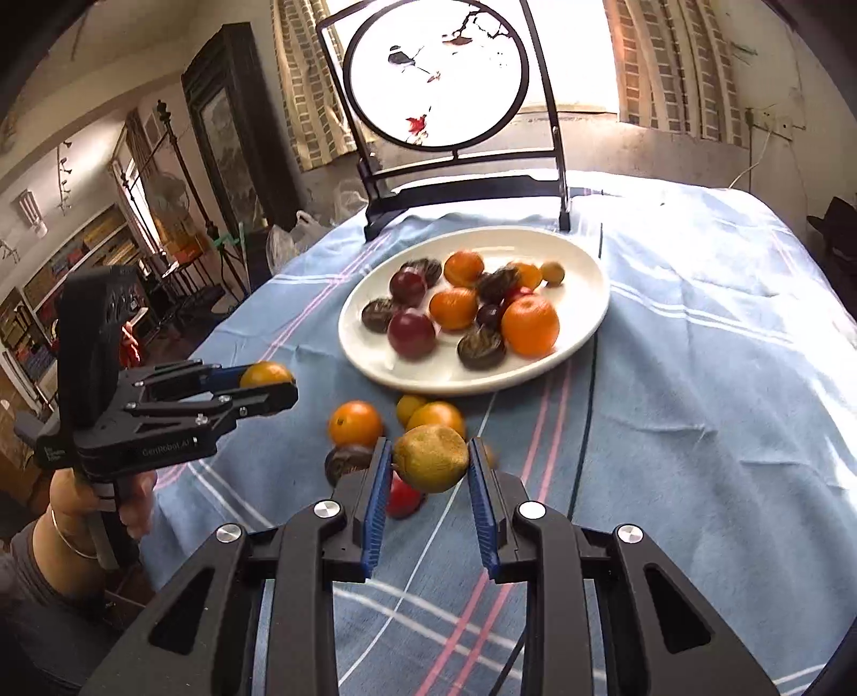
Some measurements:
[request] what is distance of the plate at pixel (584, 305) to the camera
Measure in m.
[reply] 0.259 m
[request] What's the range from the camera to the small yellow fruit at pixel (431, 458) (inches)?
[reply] 4.4 in
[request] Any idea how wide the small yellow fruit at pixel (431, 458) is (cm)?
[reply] 2.7 cm
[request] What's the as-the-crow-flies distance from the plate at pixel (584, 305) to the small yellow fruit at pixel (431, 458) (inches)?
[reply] 8.5 in
